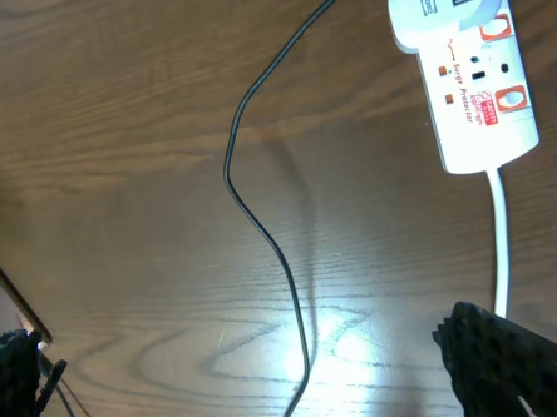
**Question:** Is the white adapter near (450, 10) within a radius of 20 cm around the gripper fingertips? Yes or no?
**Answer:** no

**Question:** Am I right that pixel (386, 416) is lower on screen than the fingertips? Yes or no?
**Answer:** yes

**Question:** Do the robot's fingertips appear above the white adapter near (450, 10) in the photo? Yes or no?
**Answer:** no

